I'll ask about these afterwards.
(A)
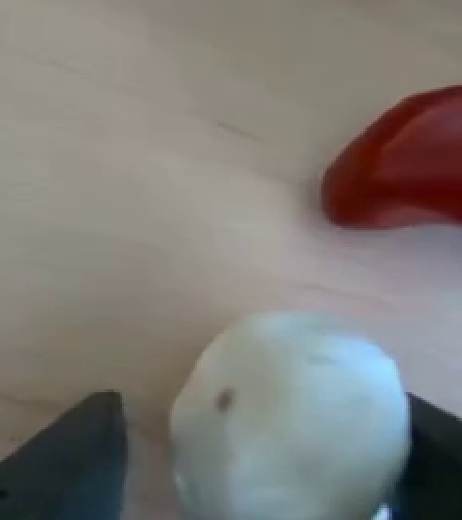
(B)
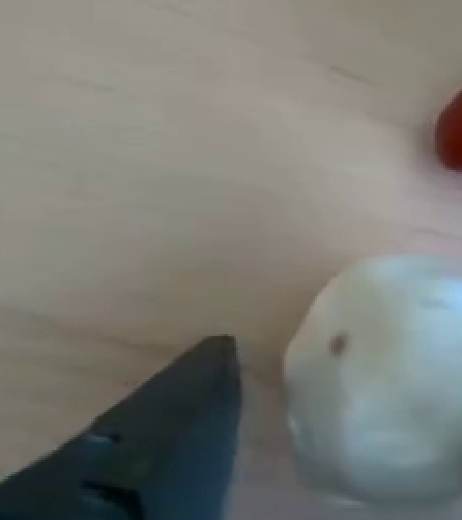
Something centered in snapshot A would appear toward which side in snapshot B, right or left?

right

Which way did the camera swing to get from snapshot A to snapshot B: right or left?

left

